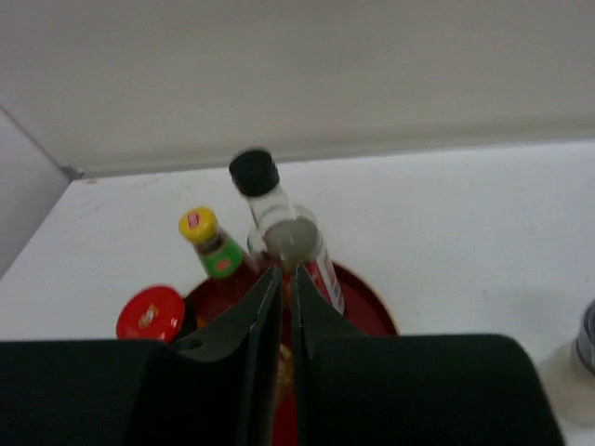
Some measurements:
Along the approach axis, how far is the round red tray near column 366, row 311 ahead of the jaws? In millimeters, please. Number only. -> 116
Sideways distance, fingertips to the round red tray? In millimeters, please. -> 84 to the right
